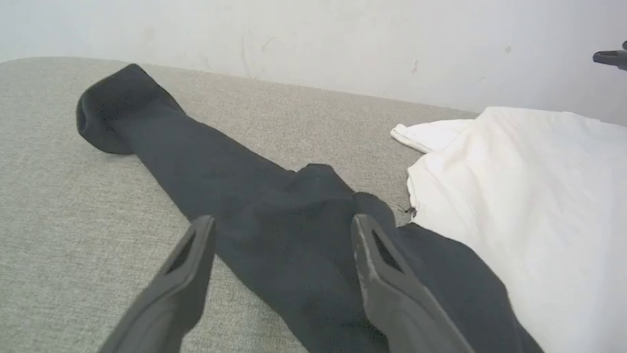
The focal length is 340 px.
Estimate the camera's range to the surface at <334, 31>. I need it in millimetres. 511 mm
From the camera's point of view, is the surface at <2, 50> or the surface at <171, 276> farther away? the surface at <2, 50>
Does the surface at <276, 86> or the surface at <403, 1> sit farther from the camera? the surface at <403, 1>
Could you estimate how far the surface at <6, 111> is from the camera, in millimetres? 269 mm
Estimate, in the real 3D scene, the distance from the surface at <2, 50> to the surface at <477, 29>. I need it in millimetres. 758 mm
